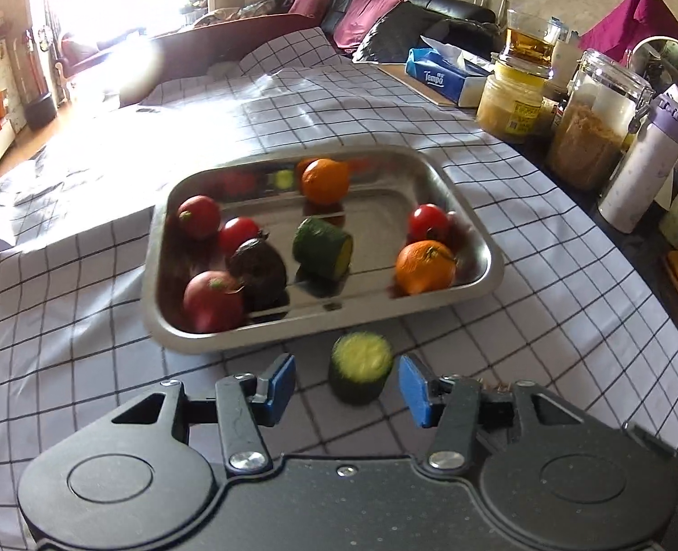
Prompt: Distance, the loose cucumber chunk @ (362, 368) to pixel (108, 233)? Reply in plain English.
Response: roughly 251 mm

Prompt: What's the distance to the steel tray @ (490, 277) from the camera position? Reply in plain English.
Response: Maybe 214 mm.

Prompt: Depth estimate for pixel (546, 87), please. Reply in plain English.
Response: Depth: 384 mm.

